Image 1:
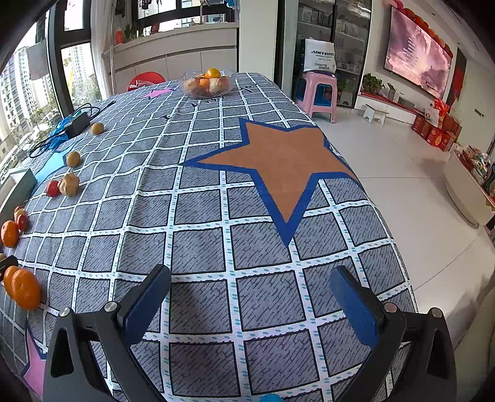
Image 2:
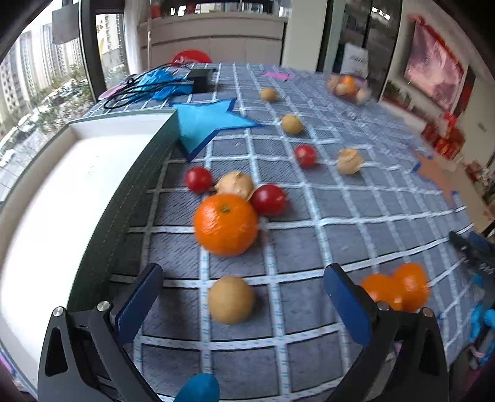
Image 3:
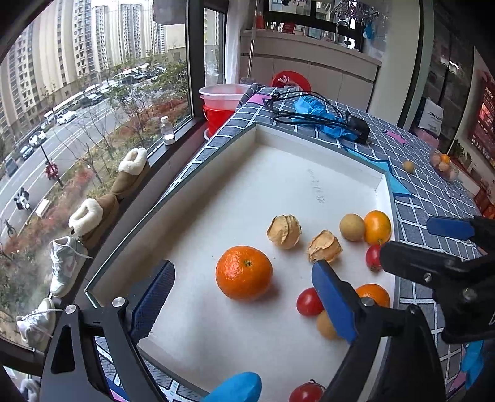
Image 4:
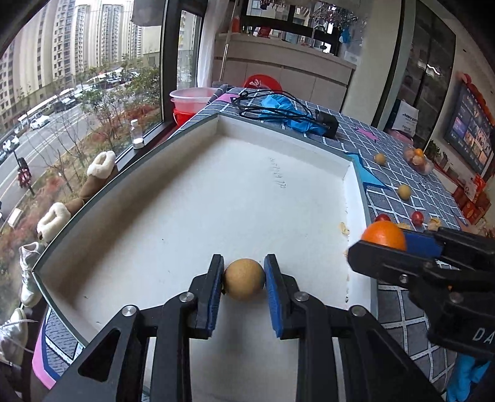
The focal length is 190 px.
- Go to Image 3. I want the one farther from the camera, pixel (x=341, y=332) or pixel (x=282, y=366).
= pixel (x=282, y=366)
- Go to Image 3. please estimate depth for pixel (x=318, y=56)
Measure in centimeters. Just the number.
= 101.5
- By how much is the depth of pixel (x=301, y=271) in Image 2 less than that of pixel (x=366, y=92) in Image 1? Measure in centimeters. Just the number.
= 154.7
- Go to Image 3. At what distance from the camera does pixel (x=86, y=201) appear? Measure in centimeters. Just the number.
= 52.5
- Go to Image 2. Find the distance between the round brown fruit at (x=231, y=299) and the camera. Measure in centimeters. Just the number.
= 8.6
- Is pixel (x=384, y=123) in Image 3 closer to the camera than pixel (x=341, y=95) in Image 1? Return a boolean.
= True
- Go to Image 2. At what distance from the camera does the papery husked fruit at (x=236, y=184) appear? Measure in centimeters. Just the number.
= 12.8
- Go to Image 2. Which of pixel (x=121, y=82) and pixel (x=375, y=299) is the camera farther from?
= pixel (x=121, y=82)
